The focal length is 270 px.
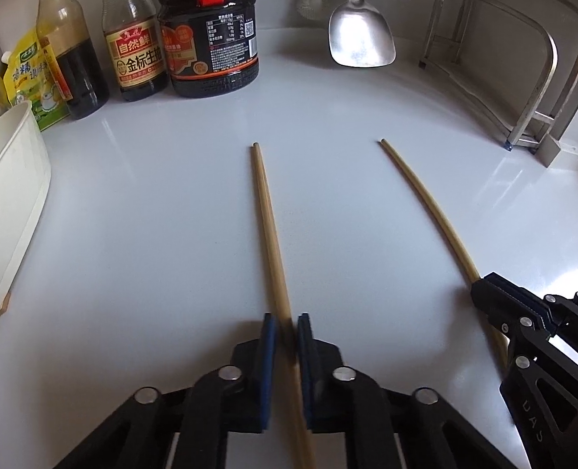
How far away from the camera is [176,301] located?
0.431 feet

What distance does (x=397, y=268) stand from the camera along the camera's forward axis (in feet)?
0.48

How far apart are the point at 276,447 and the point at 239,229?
12.0 cm

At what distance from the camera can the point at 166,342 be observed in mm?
119

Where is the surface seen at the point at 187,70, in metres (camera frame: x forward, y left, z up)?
(0.219, 0.100, 0.167)

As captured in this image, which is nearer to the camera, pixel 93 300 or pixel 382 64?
pixel 93 300

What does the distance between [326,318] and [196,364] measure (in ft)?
0.23

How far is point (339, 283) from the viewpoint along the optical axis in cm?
14.0

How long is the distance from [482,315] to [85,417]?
0.24 meters

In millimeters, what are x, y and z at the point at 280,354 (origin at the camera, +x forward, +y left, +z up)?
(118, 4, -57)

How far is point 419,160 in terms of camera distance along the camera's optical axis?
20.0 cm

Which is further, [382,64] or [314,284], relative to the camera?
[382,64]

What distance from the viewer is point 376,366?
0.12 meters

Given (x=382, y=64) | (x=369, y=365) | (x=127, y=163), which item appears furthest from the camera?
(x=382, y=64)

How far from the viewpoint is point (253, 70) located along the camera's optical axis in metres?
0.26

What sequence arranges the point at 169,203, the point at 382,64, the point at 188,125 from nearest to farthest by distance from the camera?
the point at 169,203
the point at 188,125
the point at 382,64

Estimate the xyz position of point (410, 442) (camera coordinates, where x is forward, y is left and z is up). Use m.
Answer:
(0.054, -0.035, -0.058)

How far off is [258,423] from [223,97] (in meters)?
0.28

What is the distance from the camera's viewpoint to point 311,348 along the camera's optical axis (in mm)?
91

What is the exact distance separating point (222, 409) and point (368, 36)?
37.8cm

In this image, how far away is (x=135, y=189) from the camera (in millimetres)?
177

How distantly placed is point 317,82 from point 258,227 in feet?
0.69

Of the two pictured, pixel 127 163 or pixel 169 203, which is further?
pixel 127 163
